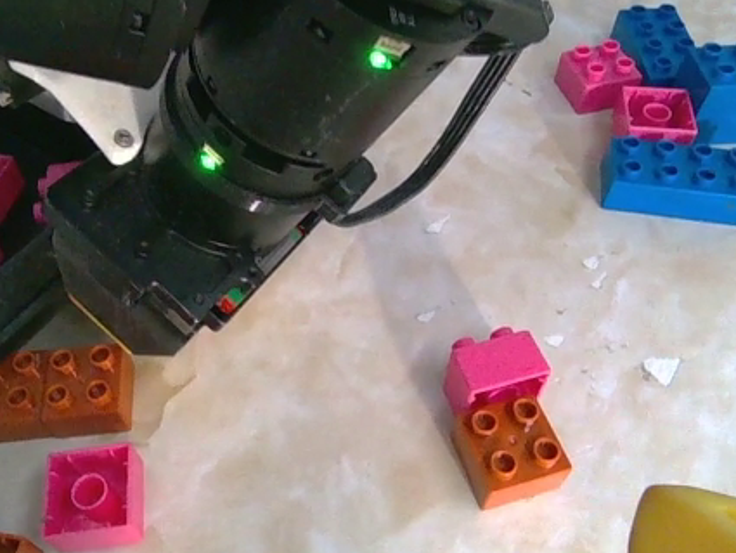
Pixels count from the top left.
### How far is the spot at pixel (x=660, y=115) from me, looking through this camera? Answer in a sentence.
Relative to the camera, the spot at pixel (x=660, y=115) sits at a depth of 36.1 centimeters.

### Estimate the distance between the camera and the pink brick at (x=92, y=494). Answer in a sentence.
The camera sees the pink brick at (x=92, y=494) at a depth of 23.9 centimeters.

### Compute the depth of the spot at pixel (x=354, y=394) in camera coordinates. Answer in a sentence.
Along the camera's viewing axis, the spot at pixel (x=354, y=394) is 28.5 centimeters out.

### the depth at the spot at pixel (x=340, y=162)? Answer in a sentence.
The spot at pixel (x=340, y=162) has a depth from the camera of 17.7 centimeters.

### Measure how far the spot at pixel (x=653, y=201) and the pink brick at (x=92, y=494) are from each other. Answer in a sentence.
The spot at pixel (x=653, y=201) and the pink brick at (x=92, y=494) sit about 27.8 centimeters from each other.

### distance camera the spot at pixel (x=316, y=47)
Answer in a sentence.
Looking through the camera, the spot at pixel (x=316, y=47) is about 13.9 centimeters away.

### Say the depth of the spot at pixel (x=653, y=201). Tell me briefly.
The spot at pixel (x=653, y=201) sits 33.6 centimeters from the camera.

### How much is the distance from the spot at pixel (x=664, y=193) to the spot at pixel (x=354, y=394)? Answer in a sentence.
The 3D distance between the spot at pixel (x=664, y=193) and the spot at pixel (x=354, y=394) comes to 17.3 centimeters.

